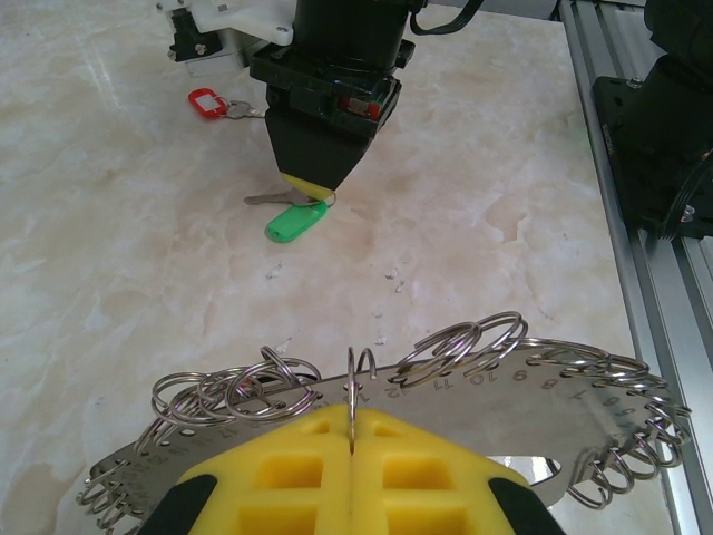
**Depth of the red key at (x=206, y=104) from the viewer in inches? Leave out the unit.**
14.6

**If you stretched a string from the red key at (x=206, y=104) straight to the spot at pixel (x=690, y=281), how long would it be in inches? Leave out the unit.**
15.2

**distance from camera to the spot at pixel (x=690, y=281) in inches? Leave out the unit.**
11.1

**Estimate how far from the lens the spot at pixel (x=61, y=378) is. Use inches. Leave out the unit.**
8.8

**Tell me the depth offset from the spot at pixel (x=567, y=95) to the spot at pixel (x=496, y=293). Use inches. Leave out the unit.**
-5.8

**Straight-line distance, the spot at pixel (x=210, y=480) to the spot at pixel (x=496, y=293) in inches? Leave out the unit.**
9.2

